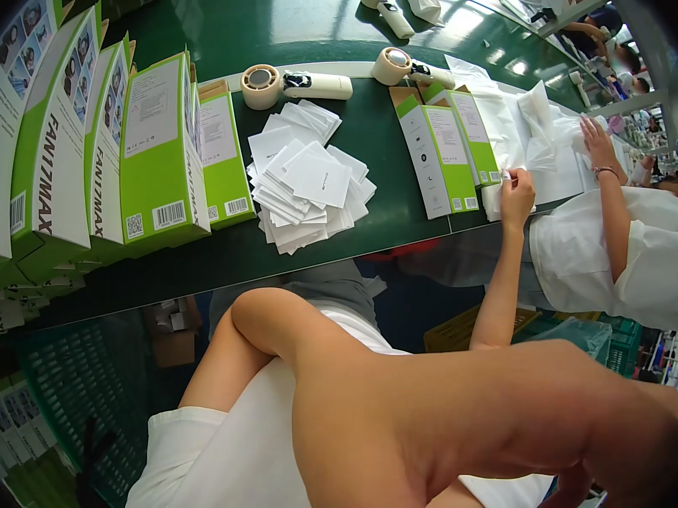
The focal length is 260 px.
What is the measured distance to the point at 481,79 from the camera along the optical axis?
428mm

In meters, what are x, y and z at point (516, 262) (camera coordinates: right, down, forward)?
(0.310, 0.012, 0.379)

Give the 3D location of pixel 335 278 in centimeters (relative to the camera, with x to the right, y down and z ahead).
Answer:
(-0.6, 4.9, 52.8)

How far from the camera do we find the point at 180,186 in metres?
0.159

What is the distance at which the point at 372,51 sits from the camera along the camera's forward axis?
0.386 metres

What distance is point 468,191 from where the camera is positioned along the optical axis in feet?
1.151

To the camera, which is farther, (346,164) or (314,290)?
(314,290)

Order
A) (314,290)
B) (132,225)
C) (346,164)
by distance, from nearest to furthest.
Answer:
(132,225), (346,164), (314,290)

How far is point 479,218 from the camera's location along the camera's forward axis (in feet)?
1.386

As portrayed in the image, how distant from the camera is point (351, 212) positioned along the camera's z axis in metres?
0.359

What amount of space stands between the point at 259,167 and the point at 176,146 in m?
0.170

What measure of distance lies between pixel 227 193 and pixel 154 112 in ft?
0.449

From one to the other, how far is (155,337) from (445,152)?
3.696ft

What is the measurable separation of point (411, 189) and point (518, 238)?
0.211 metres

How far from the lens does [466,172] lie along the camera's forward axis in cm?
35.1

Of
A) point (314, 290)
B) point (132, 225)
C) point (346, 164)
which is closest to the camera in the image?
point (132, 225)

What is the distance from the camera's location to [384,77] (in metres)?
0.366

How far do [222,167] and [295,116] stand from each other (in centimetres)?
13.2

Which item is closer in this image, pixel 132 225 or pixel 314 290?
pixel 132 225

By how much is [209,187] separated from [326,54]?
31.9cm

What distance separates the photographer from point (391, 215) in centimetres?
39.5

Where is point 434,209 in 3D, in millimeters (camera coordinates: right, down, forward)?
(143, -67, 369)
